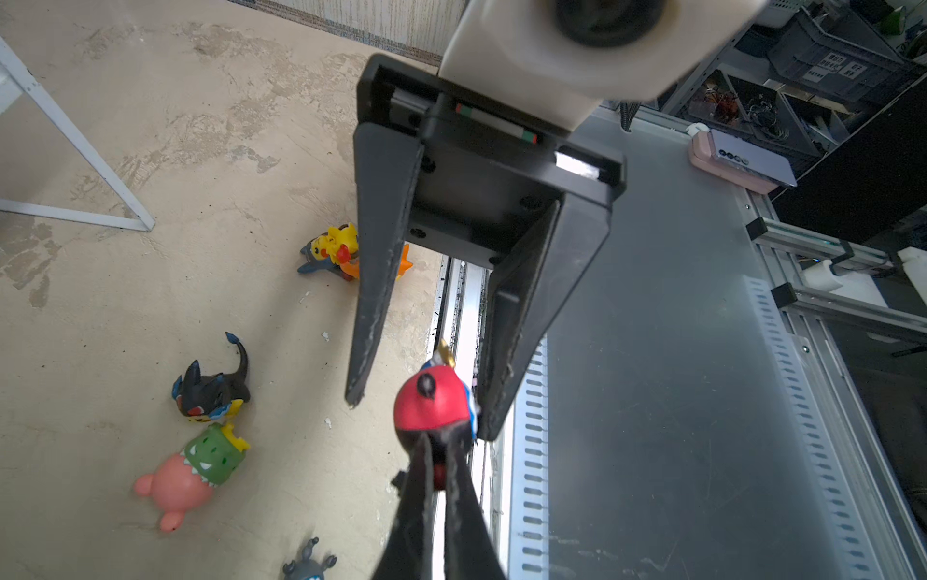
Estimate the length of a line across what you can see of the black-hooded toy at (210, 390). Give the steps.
Real span ≈ 7.2 cm
Edges: (183, 415), (248, 357)
Apparent span = √((248 - 183)² + (415 - 357)²) = 87 px
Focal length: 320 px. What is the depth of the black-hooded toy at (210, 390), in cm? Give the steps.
Distance from the camera = focal length × real span / apparent span = 320 × 7.2 / 87 = 26.5 cm
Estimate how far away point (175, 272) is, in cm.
34.2
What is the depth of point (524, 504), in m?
0.310
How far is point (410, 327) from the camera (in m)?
0.368
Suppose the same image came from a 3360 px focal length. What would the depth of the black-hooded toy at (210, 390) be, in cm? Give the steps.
Distance from the camera = focal length × real span / apparent span = 3360 × 7.2 / 87 = 278.1 cm
